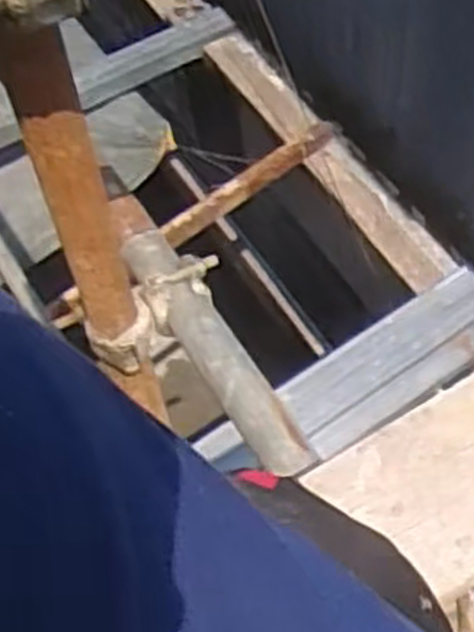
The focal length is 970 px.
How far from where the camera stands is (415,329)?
2569 mm

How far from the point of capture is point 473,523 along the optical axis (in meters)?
0.760

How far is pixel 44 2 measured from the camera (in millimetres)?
555

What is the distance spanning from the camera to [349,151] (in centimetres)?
289.4

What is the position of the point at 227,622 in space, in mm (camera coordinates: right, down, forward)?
(-1, 55, 176)

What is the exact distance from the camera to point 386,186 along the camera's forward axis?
9.281ft

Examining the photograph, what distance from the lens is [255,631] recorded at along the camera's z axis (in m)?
0.180

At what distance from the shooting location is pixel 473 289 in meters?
2.563

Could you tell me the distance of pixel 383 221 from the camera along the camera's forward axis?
284.4cm

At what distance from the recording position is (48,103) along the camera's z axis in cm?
70.2
